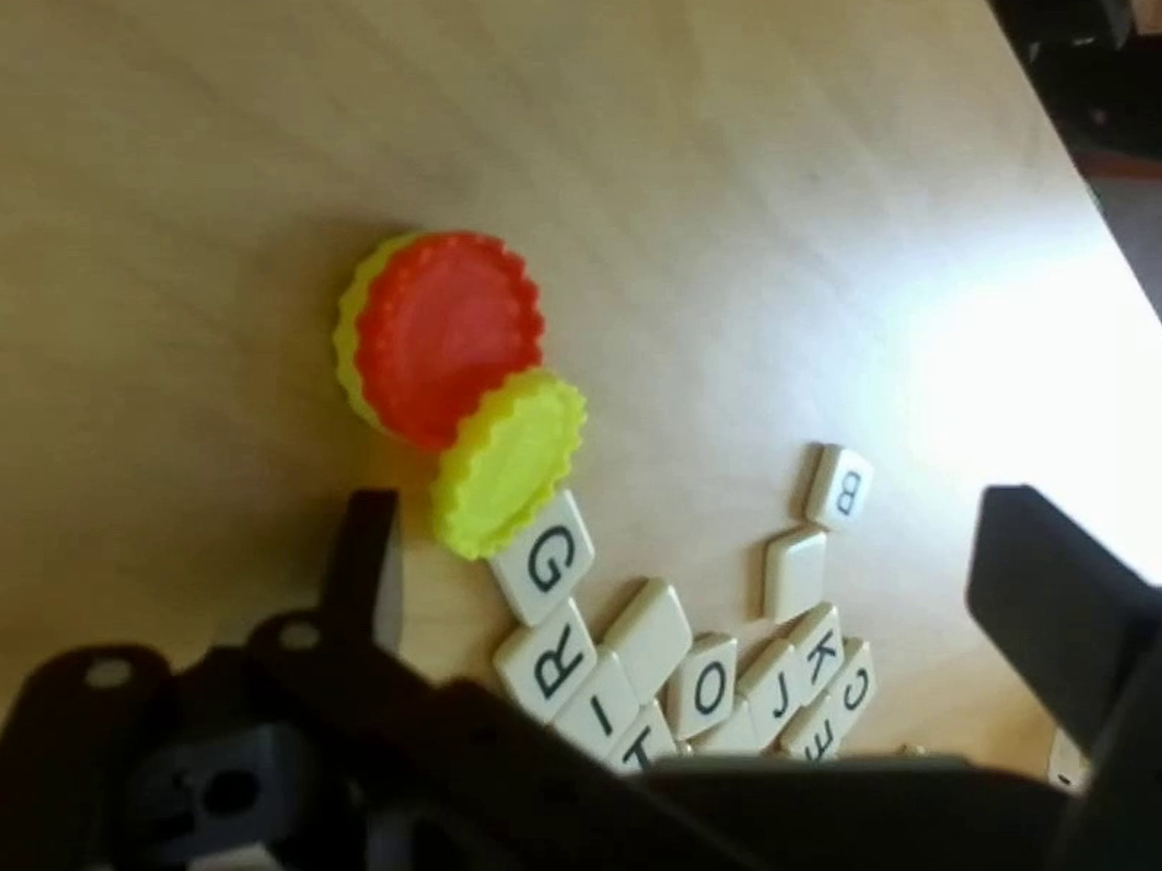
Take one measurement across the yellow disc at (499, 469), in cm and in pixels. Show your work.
True size ≈ 3.0 cm
Opposite edges: (446, 547), (562, 379)
Size in the image = sqrt((562 - 446)^2 + (547 - 379)^2) = 204 px
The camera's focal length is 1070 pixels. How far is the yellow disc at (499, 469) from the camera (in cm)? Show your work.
Distance from the camera = focal length * true size / size in the image = 1070 * 3.0 / 204 = 15.7 cm
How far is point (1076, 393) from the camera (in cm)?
35.0
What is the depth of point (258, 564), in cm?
14.5
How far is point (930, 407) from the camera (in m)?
0.28
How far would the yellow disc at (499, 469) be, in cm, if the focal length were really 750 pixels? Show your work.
Distance from the camera = focal length * true size / size in the image = 750 * 3.0 / 204 = 11.0 cm
